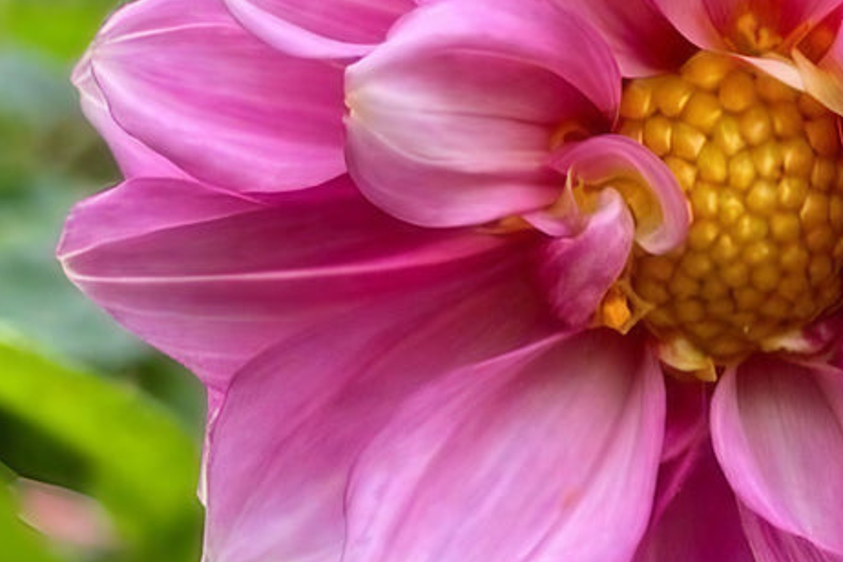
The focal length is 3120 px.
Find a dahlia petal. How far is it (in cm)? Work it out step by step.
Position in the image: (243, 267)
Edge pixels: (66, 267), (491, 243)
Span in pixels = √((491 - 66)² + (267 - 243)²) = 426 px
Physical span ≈ 2.7 cm
Distance from the camera = focal length · physical span / span in pixels = 3120 · 2.7 / 426 = 19.8 cm
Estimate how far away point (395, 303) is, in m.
0.203
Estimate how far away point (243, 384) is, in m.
0.194
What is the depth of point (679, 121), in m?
0.208
